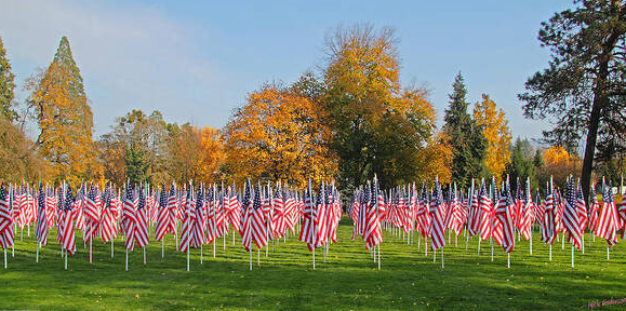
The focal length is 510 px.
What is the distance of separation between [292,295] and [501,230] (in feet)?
31.2

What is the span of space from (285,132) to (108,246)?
1998 centimetres

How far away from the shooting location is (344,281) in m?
16.2

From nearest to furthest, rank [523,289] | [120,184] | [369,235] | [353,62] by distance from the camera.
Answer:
[523,289]
[369,235]
[353,62]
[120,184]

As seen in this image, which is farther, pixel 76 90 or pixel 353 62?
pixel 76 90

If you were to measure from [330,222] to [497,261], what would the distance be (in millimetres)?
6793

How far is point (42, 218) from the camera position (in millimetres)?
19960

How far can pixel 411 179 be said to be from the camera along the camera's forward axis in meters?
48.1

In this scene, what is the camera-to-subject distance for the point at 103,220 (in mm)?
24557

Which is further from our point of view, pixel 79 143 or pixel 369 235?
pixel 79 143

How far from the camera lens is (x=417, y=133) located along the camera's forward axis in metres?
49.0

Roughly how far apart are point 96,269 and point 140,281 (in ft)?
12.1

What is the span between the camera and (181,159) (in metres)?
67.2

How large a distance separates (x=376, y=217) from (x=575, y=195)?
748 cm

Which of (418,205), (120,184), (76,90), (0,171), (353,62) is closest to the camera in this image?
(418,205)

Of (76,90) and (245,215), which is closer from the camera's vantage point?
(245,215)

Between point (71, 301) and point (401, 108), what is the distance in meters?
39.4

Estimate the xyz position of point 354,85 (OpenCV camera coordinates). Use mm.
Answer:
(3866, -6555, 47646)

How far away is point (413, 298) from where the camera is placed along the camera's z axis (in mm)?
13538

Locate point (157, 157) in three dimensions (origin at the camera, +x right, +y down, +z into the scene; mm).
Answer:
(-22650, 234, 73633)

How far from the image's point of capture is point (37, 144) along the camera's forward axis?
47646mm

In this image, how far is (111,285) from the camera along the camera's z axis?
1577cm

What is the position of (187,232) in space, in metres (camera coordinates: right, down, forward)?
(-4.76, 2.94, 19.23)
